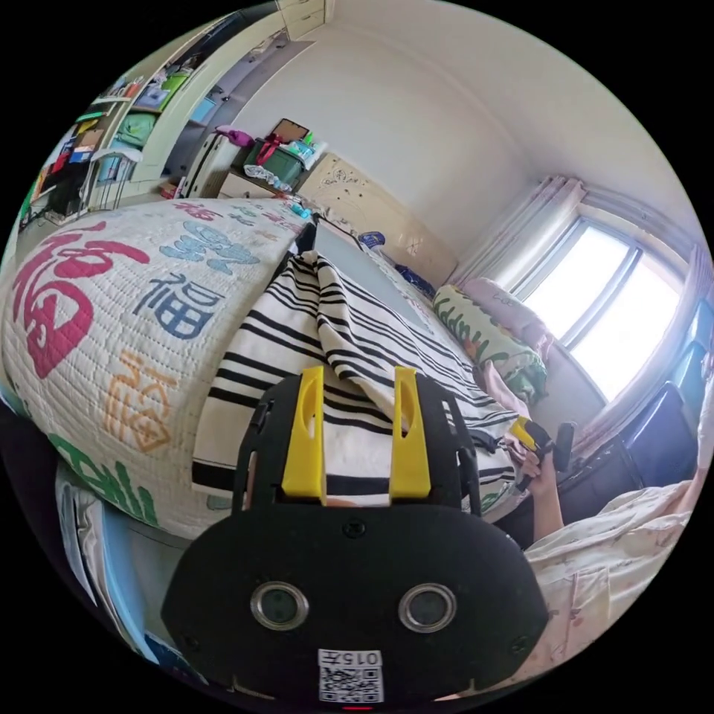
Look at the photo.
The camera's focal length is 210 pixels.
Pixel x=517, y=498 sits 0.8 meters from the camera.
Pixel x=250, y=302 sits 0.4 meters from the camera.
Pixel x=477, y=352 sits 1.6 meters from the camera.
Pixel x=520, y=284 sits 2.5 meters from the camera.
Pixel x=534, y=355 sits 1.3 meters from the camera.
